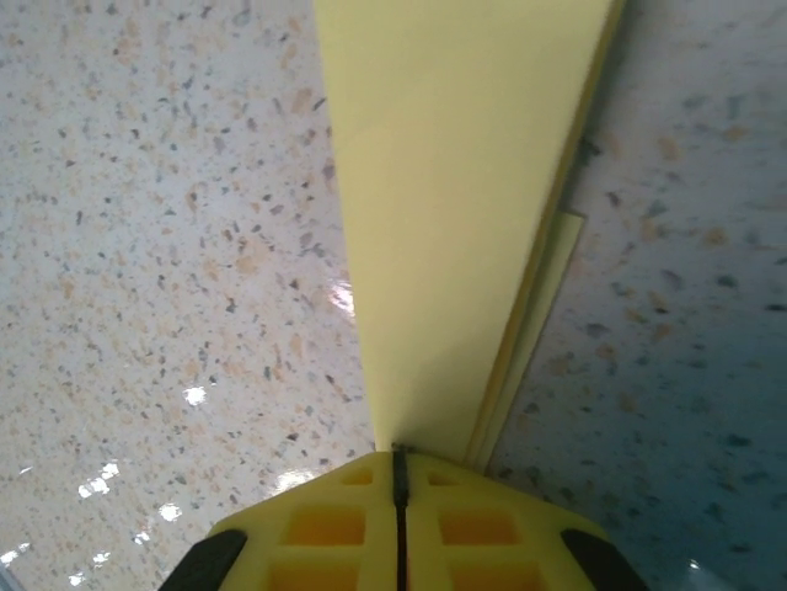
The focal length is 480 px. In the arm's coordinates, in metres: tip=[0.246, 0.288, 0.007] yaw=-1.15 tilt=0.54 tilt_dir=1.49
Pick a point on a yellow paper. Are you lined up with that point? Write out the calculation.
Yellow paper: at (458, 97)
Spot straight below the gripper: (406, 475)
Error right in the picture: about 0.013 m
Error up in the picture: about 0.068 m
Picture right, in the arm's axes = (cos(yaw), sin(yaw)) = (cos(-1.15), sin(-1.15)) = (0.408, -0.913)
Picture up, in the arm's axes = (-sin(yaw), cos(yaw)) = (0.913, 0.408)
Move = error right * picture right + error up * picture up = 0.013 * (0.408, -0.913) + 0.068 * (0.913, 0.408) = (0.067, 0.016) m
Goal = tip + move = (0.246, 0.288) + (0.067, 0.016) = (0.313, 0.304) m
Length of the move = sqrt(0.067^2 + 0.016^2) = 0.069 m
Lined up (within 0.02 m)? 0.069 >= 0.02, so no
